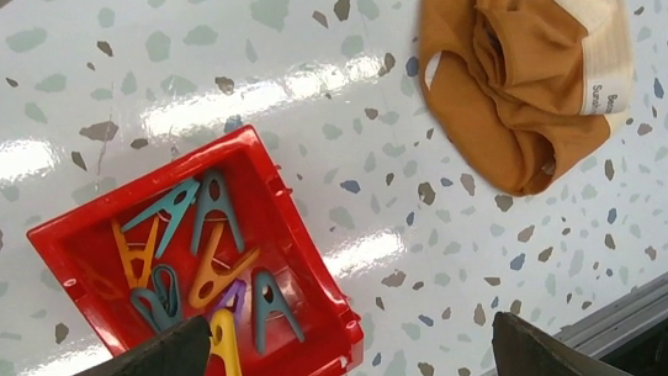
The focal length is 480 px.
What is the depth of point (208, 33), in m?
0.314
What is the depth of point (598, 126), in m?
0.421
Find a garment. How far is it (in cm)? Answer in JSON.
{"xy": [528, 77], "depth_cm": 35.9}
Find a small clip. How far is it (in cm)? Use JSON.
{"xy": [178, 200], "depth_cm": 30.6}
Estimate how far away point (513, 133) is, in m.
0.414
